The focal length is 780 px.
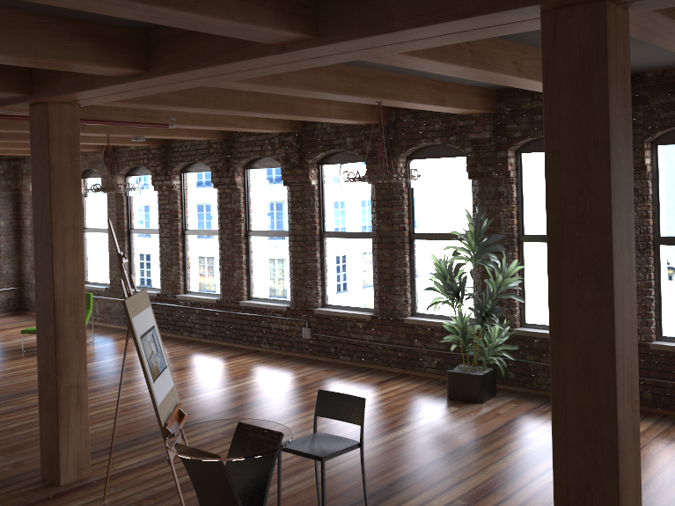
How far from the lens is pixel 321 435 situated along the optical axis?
5.19m

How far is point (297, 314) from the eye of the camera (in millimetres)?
11022

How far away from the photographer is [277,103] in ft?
26.6

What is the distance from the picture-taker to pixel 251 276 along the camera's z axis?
38.6 feet

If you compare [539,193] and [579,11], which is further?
[539,193]

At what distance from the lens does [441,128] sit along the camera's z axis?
9.27m

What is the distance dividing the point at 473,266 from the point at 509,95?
1.97m

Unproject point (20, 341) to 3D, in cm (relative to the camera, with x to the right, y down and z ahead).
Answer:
(-518, 144, 1264)

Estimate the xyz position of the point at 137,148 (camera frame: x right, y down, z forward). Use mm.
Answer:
(-3372, -1764, 12928)

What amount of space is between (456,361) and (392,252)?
1.55 m

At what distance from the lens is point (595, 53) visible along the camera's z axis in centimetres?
334

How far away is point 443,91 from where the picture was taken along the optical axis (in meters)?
7.89

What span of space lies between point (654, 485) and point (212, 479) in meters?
3.62

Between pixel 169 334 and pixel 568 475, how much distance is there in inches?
392

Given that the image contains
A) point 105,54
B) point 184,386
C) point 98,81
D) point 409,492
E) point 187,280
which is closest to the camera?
point 105,54

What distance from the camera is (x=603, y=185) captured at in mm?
3370

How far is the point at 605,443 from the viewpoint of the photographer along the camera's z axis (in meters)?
3.47

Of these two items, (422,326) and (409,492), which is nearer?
(409,492)

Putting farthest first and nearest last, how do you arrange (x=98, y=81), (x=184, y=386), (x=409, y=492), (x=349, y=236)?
(x=349, y=236) → (x=184, y=386) → (x=409, y=492) → (x=98, y=81)

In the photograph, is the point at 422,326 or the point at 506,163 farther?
the point at 422,326

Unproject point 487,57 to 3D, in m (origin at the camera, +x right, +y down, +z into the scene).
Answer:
(1.08, -1.40, 5.56)

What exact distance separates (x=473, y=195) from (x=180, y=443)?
5647 millimetres

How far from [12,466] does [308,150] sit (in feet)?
18.3
